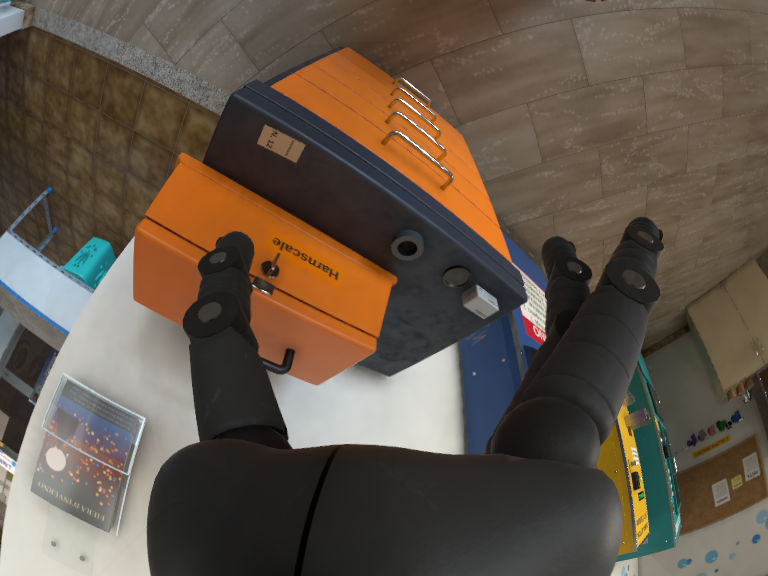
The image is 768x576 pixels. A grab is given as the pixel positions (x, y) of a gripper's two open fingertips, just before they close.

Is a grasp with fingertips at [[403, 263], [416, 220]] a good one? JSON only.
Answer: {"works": false, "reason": "blocked"}

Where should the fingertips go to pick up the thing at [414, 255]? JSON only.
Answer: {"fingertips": [[388, 229], [425, 255]]}

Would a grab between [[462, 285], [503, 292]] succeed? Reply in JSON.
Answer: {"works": false, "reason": "slips"}

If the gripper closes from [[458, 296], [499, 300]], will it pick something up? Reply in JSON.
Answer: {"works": true}

